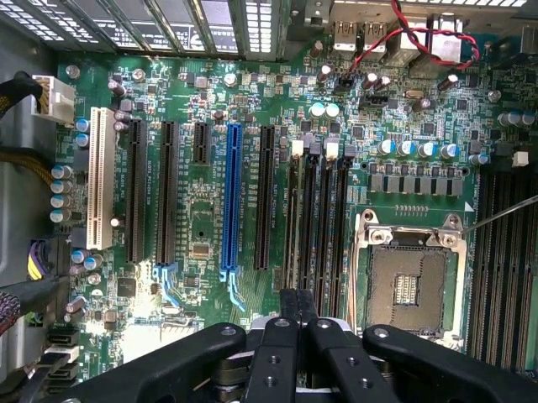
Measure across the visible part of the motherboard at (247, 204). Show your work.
Physical size ≈ 26.9 cm
Edge pixels: (55, 217), (480, 189)
Apparent size = √((480 − 55)² + (217 − 189)²) = 426 px
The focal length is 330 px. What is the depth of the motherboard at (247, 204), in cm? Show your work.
Depth = focal length × physical size ÷ apparent size = 330 × 26.9 ÷ 426 = 20.8 cm
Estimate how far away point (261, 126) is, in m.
0.20
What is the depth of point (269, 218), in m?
0.21
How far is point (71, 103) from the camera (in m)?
0.20
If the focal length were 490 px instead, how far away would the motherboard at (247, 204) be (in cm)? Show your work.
Depth = focal length × physical size ÷ apparent size = 490 × 26.9 ÷ 426 = 30.9 cm
